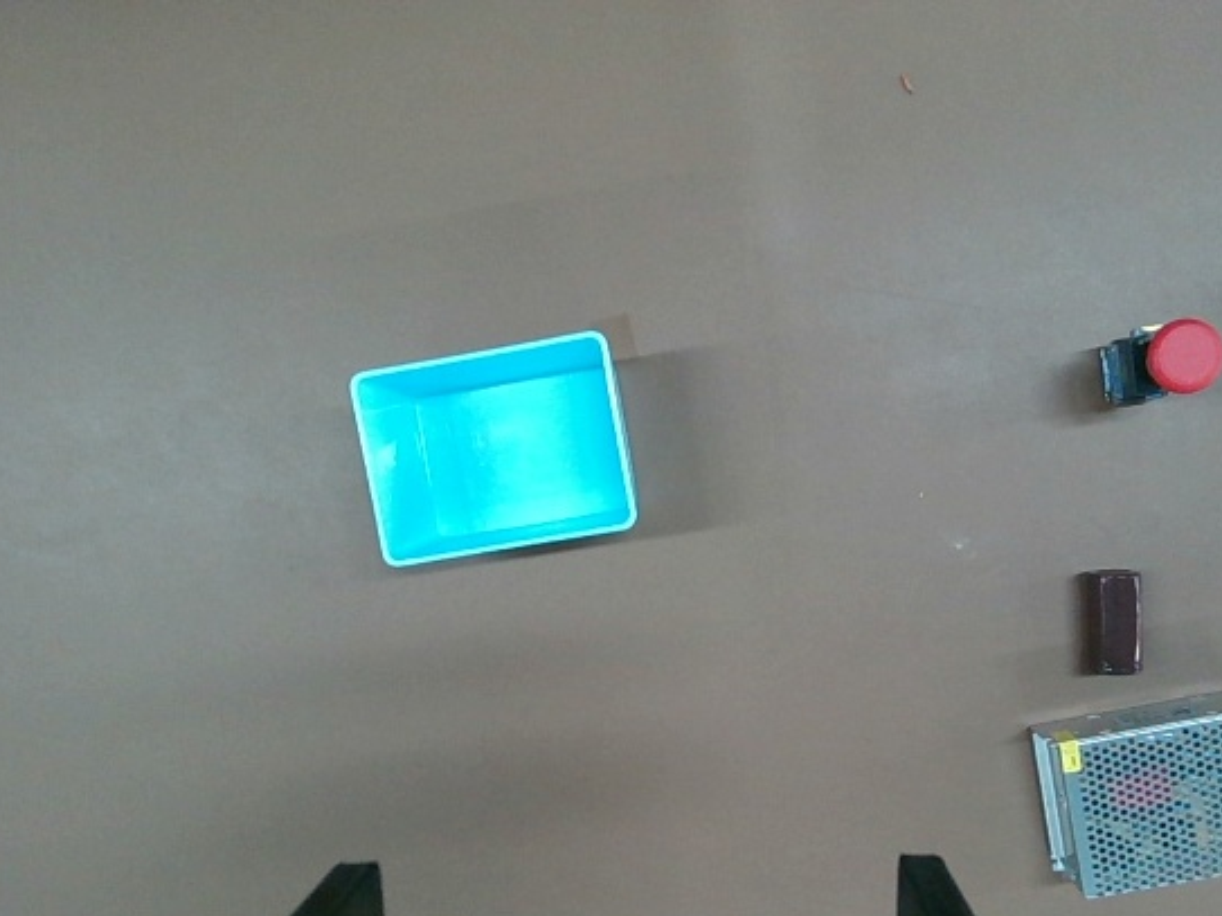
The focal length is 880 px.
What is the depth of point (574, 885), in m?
0.575
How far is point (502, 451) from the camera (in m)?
0.550
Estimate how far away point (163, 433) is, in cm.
55.8
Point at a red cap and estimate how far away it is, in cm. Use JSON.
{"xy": [1184, 349], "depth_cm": 45.4}
